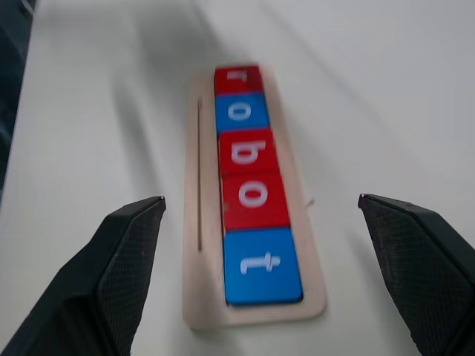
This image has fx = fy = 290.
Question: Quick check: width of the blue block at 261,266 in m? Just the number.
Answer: 0.030

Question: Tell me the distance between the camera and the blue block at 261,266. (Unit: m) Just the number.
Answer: 0.122

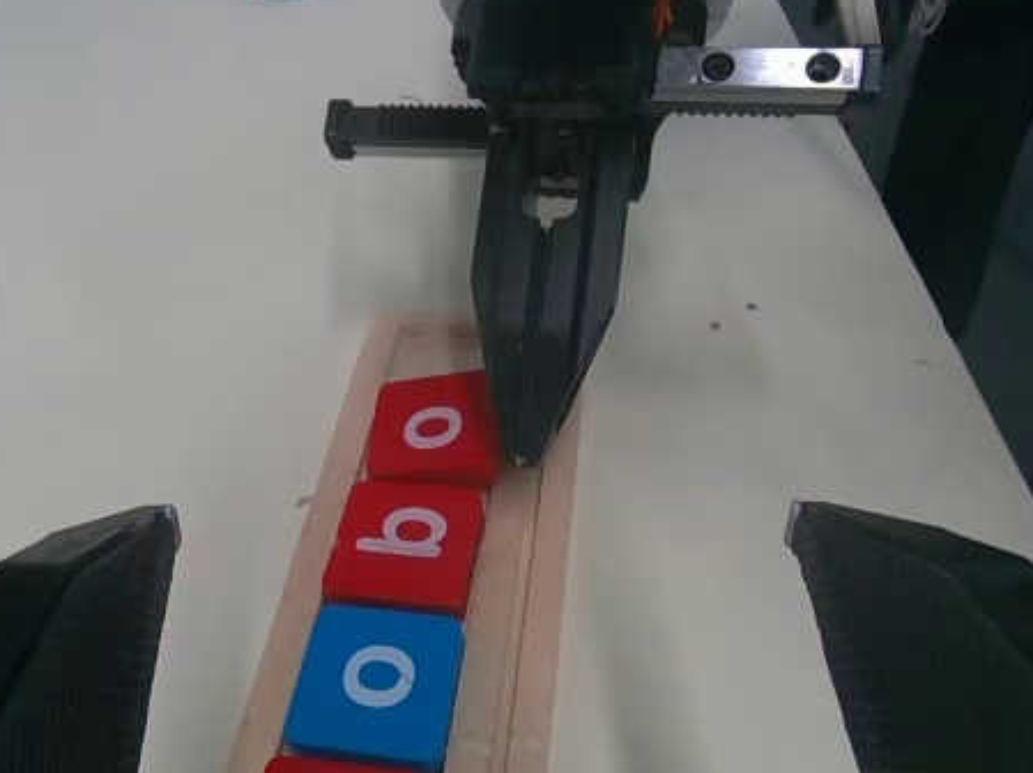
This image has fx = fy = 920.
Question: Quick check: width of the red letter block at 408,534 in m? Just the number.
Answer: 0.030

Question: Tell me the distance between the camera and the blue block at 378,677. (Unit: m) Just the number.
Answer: 0.175

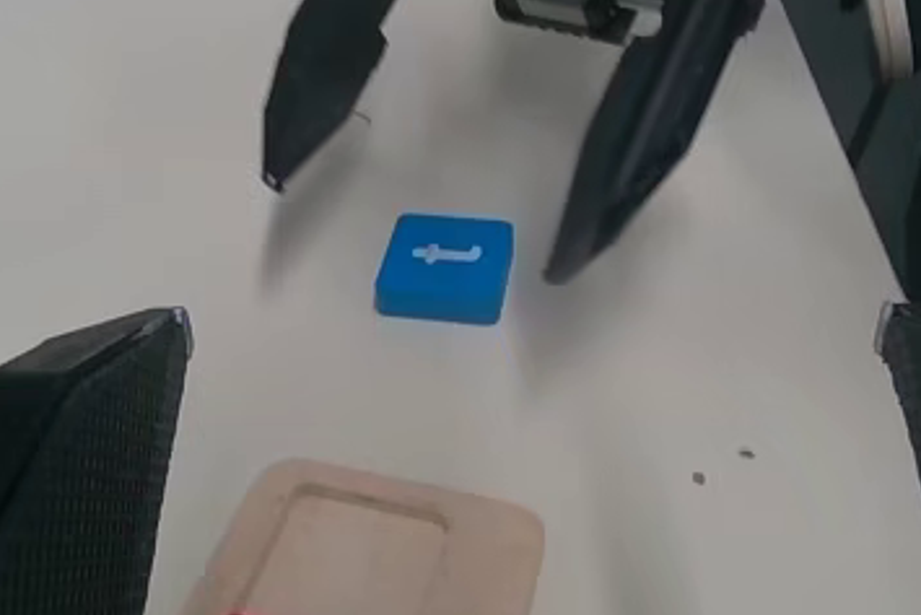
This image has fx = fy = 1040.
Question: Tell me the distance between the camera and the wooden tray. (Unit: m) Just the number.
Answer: 0.195

